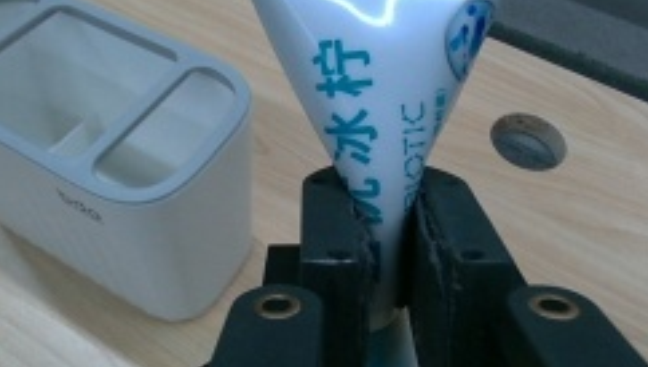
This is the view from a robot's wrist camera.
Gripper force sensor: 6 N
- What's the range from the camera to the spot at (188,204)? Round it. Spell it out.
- twenty-two centimetres
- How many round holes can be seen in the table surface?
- There is one round hole in the table.
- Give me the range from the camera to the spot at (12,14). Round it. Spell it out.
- twenty-eight centimetres
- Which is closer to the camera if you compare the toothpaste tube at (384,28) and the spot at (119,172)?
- the toothpaste tube at (384,28)
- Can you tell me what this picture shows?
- A black gripper is holding a white tube with teal Chinese lettering above a light wood-grain table, with a white and grey divided holder on the left.
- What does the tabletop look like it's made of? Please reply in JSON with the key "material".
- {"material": "wood or wood-effect laminate"}
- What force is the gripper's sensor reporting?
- It reads 6 N.
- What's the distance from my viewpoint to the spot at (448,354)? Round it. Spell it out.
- eight centimetres
